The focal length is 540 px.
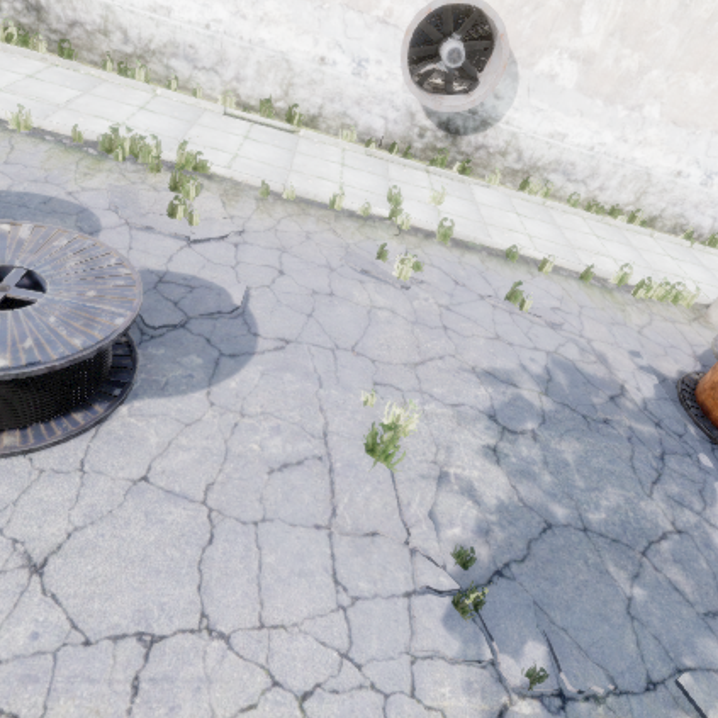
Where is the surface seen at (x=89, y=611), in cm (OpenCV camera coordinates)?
(-176, 163, 381)

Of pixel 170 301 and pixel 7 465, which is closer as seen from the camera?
pixel 7 465

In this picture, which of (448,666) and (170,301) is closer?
(448,666)

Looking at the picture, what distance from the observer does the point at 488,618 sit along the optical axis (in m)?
4.46

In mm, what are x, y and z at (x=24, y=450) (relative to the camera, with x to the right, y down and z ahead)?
(-2606, 691, 4462)

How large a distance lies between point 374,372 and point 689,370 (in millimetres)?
5514

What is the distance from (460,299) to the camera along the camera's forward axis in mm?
8166

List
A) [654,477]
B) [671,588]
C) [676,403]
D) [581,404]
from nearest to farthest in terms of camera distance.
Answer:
[671,588]
[654,477]
[581,404]
[676,403]

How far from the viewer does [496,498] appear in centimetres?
545

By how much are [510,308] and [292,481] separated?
4.82 meters

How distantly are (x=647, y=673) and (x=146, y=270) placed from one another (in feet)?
21.1

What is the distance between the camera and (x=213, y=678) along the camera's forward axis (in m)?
3.72

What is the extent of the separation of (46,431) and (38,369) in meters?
0.86

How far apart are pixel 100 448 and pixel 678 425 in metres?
6.93

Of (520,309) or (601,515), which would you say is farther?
(520,309)

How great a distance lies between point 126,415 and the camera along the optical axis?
5017mm

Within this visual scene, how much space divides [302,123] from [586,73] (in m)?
6.41

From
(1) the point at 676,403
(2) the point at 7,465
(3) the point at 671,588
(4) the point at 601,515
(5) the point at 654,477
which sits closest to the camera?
(2) the point at 7,465

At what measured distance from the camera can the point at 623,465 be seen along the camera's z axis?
249 inches

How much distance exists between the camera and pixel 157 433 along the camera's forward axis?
4.95 meters

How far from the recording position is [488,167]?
41.6 ft

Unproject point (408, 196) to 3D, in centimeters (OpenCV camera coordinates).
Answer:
(100, -329, 1056)

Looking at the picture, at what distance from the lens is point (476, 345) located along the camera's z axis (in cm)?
735
